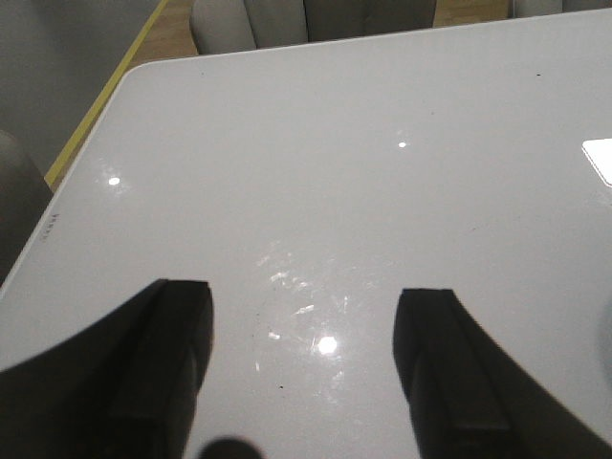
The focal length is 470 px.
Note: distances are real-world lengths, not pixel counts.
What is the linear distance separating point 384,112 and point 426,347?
56.1 centimetres

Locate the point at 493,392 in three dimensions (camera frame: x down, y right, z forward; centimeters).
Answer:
(3.0, 3.1, 7.7)

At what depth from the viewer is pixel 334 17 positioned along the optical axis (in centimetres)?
103.5

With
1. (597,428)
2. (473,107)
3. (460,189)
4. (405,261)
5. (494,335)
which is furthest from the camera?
(473,107)

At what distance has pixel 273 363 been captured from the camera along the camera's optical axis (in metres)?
0.380

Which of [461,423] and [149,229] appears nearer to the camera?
[461,423]

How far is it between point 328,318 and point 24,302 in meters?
0.299

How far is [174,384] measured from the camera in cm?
7.9

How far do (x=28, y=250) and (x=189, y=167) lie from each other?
0.198 m

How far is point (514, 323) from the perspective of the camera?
37.9 centimetres

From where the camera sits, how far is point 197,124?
65.7 cm

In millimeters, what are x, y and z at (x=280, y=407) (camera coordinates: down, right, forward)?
(150, -20, 354)

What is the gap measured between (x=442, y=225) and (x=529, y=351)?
0.472 feet

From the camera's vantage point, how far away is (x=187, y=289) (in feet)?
0.347

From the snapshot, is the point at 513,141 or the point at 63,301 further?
the point at 513,141

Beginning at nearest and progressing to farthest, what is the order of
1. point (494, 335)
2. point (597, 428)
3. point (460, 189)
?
point (597, 428), point (494, 335), point (460, 189)

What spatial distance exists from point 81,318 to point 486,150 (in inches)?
18.01

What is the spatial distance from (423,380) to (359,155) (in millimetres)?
486

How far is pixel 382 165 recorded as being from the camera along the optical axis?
1.784 ft

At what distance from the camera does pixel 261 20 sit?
3.347ft

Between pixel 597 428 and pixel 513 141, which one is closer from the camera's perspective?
pixel 597 428

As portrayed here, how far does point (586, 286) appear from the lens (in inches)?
15.55

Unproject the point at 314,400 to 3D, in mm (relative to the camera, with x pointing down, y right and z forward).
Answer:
(144, 6, 354)
